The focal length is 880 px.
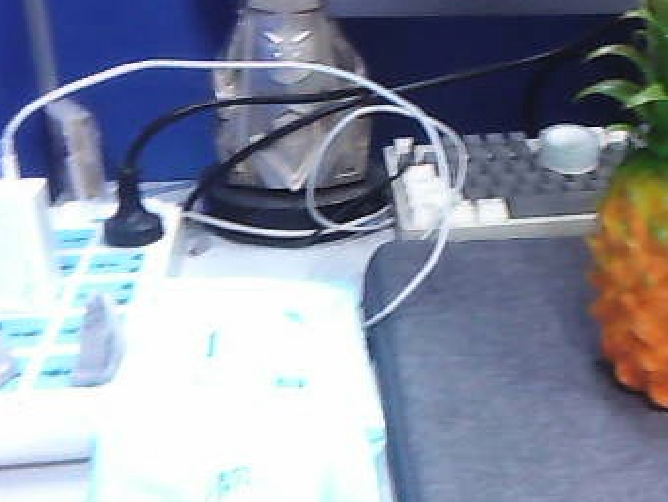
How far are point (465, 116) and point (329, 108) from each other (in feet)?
0.628

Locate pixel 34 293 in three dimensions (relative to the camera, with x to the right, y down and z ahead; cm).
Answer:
(-16.3, 2.3, 50.9)

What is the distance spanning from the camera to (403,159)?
69.1 centimetres

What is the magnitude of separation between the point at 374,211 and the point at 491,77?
0.595 feet

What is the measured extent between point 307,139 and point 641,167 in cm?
29.2

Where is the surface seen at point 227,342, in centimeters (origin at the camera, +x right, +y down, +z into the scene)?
(-5.0, 4.4, 43.2)

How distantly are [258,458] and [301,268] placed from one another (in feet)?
0.933

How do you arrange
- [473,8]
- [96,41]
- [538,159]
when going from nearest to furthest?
[473,8]
[538,159]
[96,41]

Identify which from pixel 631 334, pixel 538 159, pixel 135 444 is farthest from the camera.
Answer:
pixel 538 159

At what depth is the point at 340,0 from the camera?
620 millimetres

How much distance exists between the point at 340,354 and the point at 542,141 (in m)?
0.321

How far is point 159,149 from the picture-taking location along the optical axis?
2.565 ft

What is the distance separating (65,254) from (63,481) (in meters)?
0.181

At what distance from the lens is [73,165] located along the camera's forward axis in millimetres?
731

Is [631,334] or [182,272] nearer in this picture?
[631,334]

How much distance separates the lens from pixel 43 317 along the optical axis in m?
0.502

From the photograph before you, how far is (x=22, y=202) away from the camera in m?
0.490

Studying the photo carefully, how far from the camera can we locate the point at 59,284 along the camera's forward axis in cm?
53.3

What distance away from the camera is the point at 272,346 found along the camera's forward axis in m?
0.432

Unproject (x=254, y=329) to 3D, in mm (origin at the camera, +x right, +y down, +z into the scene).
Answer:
(-39, 39, 445)

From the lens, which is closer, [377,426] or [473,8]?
[377,426]

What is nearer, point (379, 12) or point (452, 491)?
point (452, 491)

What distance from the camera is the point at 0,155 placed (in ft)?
2.077
